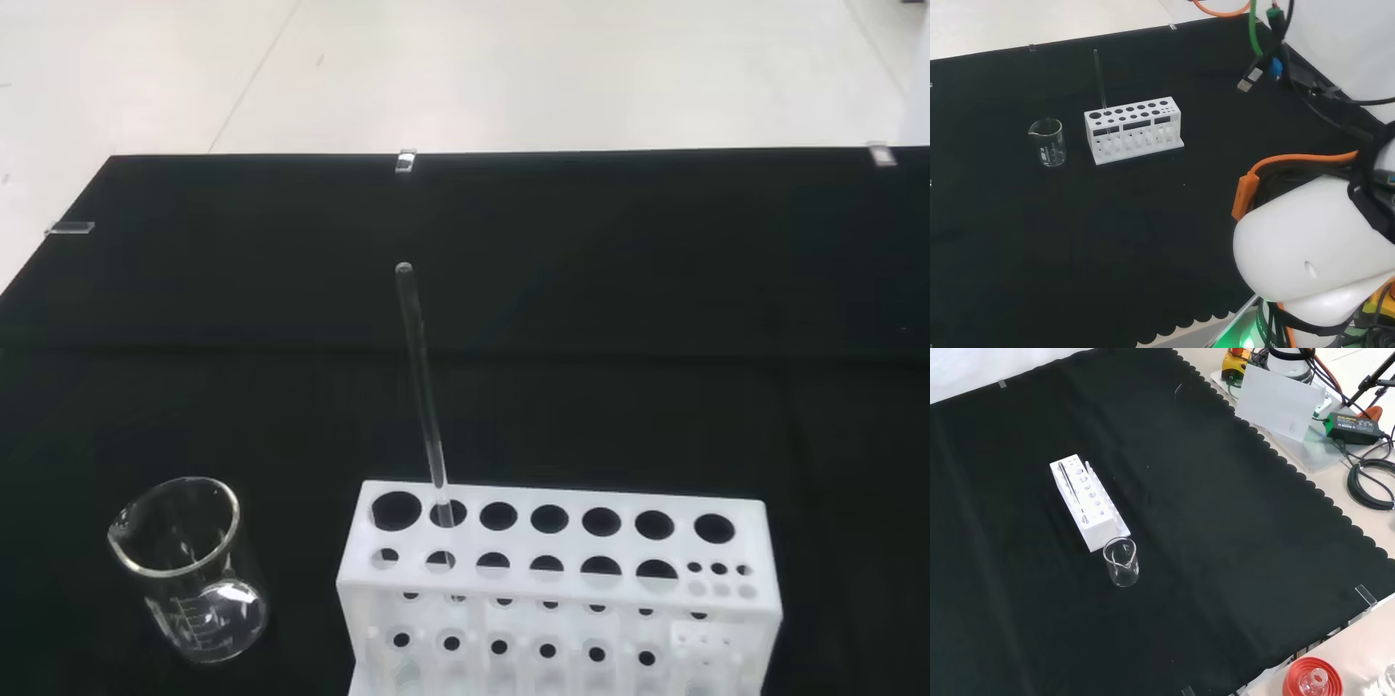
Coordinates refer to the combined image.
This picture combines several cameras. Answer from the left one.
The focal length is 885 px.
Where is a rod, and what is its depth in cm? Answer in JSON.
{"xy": [422, 389], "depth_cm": 46.0}
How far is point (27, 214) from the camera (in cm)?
199.0
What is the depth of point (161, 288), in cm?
82.6
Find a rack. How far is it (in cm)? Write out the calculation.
Pixel: (560, 595)
Edges: (337, 588), (778, 588)
Span in pixels = 778 - 337 = 441 px
Physical span ~ 22.7 cm
Depth = focal length * physical span / span in pixels = 885 * 22.7 / 441 = 45.6 cm
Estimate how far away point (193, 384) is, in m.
0.72
